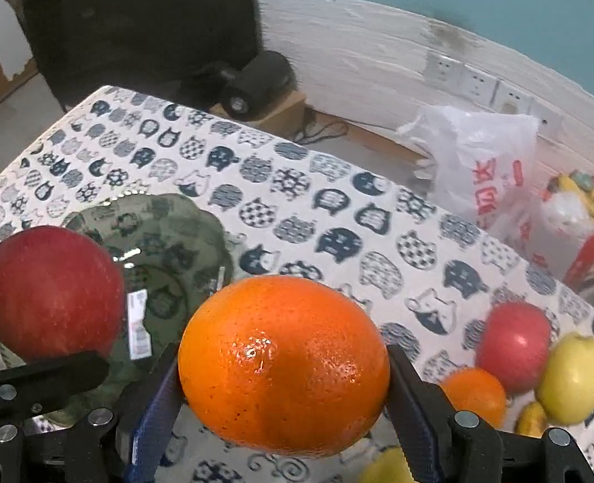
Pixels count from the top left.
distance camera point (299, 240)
32.6 cm.
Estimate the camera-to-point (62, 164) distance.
45.0 cm.
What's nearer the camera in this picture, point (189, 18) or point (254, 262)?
Point (254, 262).
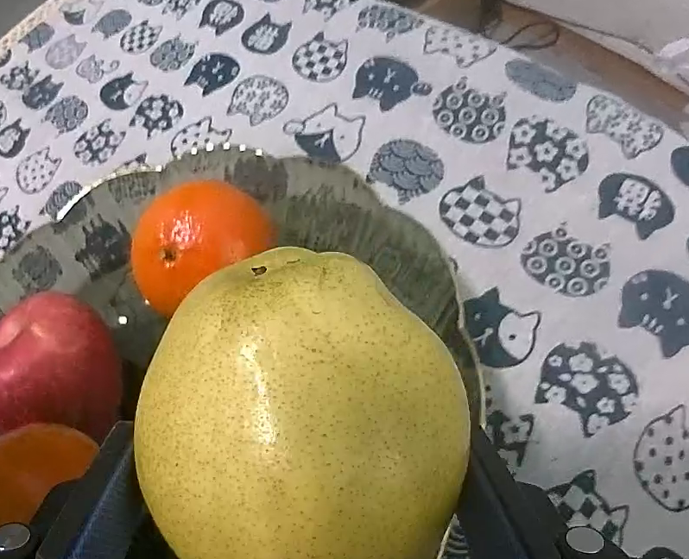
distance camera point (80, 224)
27.6 cm.
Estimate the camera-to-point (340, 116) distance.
29.8 cm.
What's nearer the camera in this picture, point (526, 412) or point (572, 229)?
Point (526, 412).
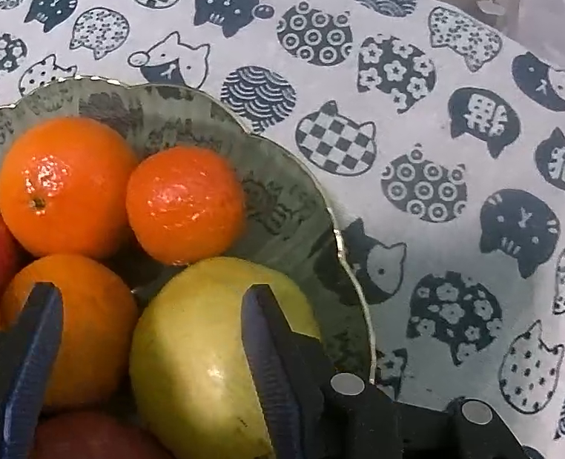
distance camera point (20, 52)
24.9 cm.
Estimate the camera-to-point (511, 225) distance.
18.9 cm.
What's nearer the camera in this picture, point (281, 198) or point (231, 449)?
Point (231, 449).
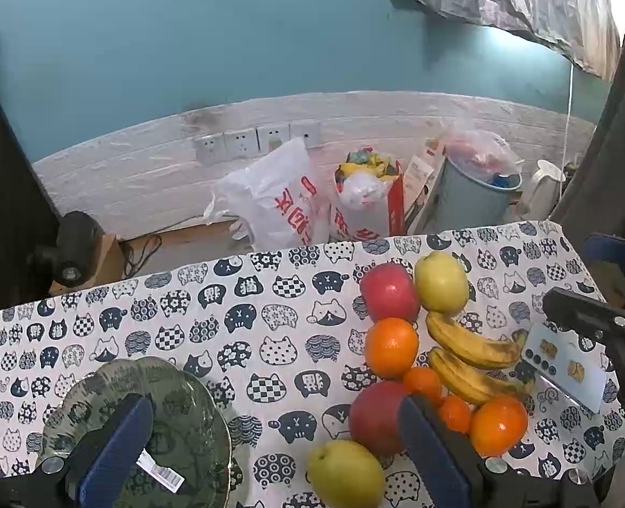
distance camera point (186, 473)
26.3 cm.
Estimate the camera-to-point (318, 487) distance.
21.9 cm.
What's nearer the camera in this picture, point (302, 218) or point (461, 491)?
Point (461, 491).
